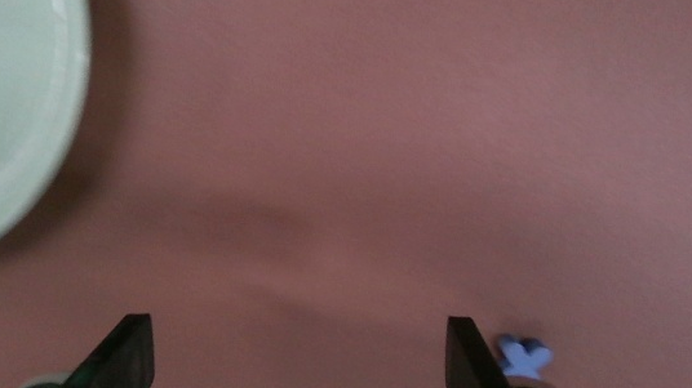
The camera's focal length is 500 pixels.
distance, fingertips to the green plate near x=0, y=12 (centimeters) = 16.8
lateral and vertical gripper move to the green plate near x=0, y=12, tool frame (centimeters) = 11.7 to the left, then 11.5 up
